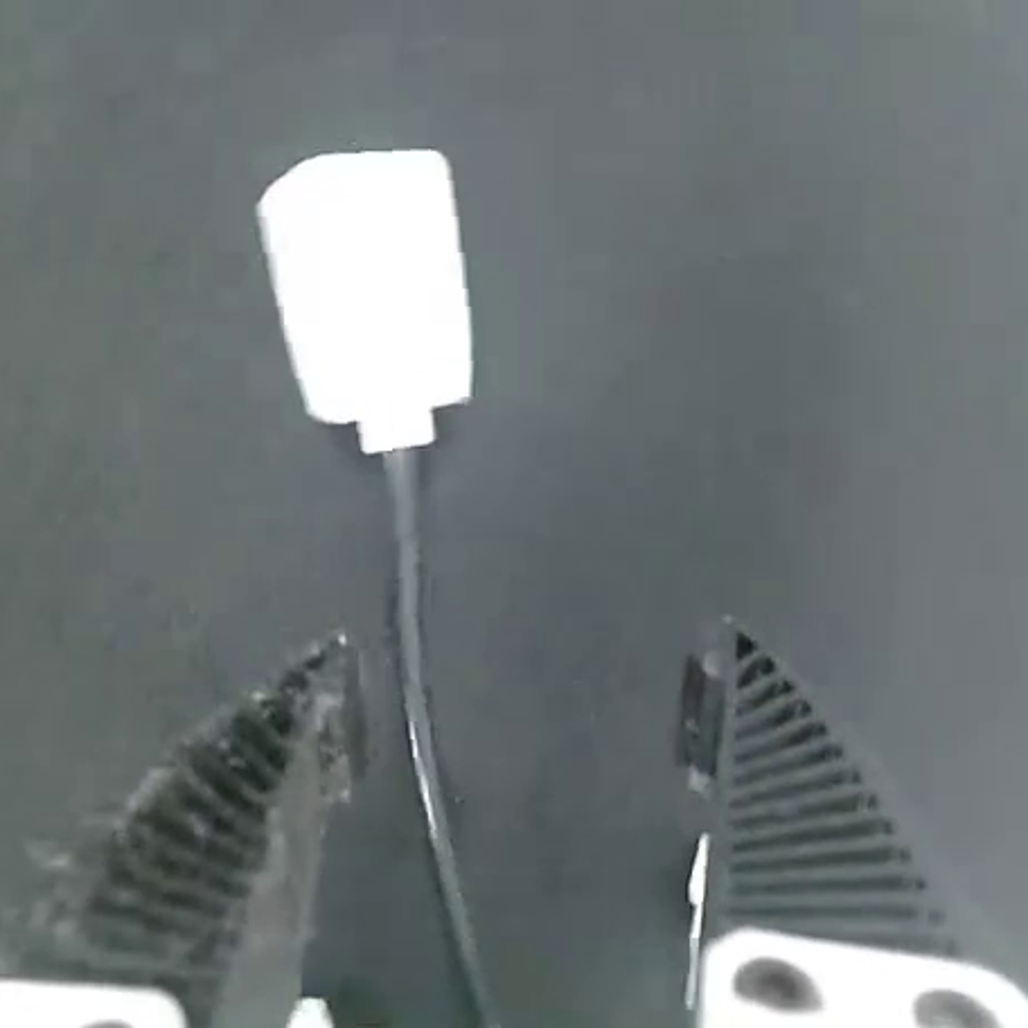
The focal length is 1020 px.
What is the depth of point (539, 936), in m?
0.25
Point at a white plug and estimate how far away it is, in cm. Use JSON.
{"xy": [361, 226], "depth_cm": 20.1}
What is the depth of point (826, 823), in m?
0.10
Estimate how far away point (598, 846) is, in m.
0.25
